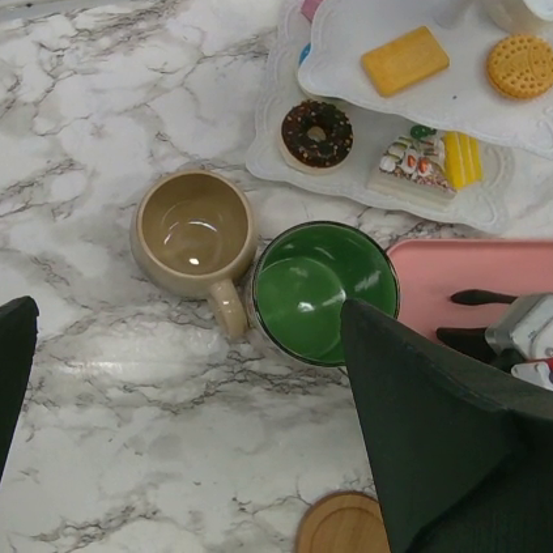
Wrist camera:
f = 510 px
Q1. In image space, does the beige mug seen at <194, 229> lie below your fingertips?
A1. No.

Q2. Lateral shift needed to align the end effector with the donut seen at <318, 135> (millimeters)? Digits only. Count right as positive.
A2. 106

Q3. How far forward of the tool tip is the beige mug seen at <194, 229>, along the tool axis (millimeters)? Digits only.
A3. 220

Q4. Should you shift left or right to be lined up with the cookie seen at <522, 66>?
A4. right

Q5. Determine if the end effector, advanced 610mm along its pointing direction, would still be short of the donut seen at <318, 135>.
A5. No.

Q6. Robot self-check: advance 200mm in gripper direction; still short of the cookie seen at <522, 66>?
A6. Yes.

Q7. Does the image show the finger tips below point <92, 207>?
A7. Yes.

